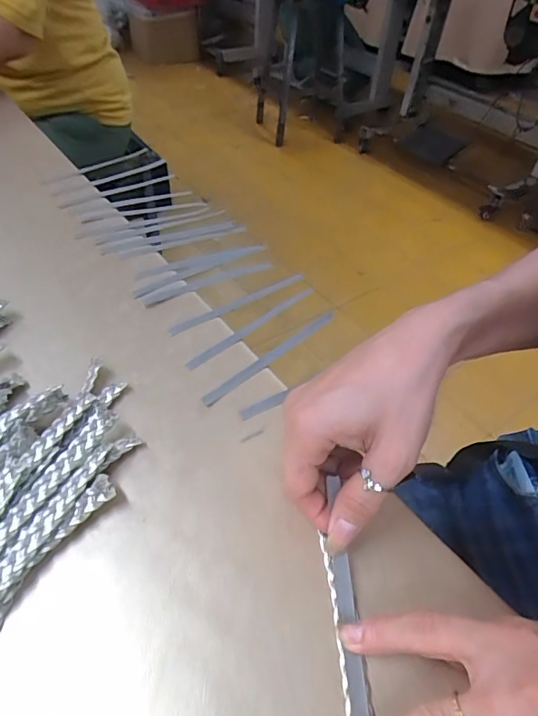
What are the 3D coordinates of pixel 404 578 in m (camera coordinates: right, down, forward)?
(0.074, 0.120, 0.254)

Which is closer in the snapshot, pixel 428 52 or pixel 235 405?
pixel 235 405

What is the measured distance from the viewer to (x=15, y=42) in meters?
0.70

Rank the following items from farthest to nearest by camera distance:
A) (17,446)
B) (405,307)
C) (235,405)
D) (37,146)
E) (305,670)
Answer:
(405,307) → (37,146) → (235,405) → (17,446) → (305,670)

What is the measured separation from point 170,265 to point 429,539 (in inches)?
11.99

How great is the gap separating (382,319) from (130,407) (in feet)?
4.65

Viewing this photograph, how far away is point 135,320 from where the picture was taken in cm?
37.4

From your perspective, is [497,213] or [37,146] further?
[497,213]

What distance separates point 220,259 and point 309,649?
12.66 inches

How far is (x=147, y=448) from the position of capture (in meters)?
0.30

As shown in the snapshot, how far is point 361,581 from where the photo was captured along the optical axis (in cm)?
25.4

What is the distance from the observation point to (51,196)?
49.7cm

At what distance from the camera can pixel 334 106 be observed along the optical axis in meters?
2.56

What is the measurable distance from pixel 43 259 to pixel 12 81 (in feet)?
2.02

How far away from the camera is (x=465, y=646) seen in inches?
8.01

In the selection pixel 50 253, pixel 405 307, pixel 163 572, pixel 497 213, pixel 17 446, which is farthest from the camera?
pixel 497 213

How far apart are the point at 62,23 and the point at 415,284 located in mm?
1279

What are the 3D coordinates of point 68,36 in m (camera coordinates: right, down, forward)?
(-0.359, -0.576, 0.837)

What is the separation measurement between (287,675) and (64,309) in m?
0.30

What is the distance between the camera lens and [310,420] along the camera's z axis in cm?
23.8

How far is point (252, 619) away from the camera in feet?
0.78

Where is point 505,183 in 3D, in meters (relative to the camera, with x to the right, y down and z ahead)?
(0.959, -0.709, 1.897)

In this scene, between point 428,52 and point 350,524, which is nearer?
point 350,524
